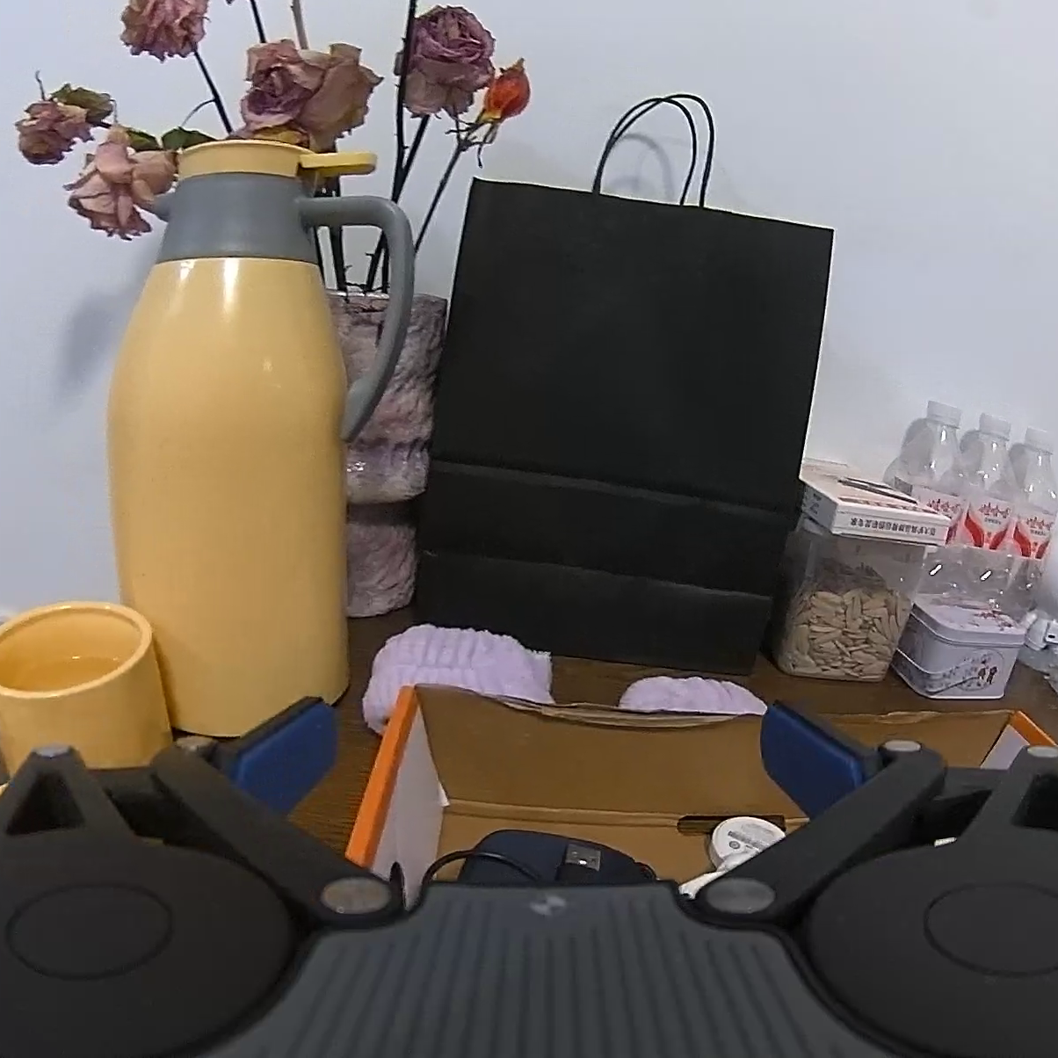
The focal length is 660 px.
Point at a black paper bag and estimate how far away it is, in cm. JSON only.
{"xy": [625, 389], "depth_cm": 41.8}
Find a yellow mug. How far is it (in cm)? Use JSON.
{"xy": [58, 694], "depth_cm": 20.4}
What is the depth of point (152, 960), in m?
0.043
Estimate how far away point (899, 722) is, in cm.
28.5
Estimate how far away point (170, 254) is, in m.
0.259
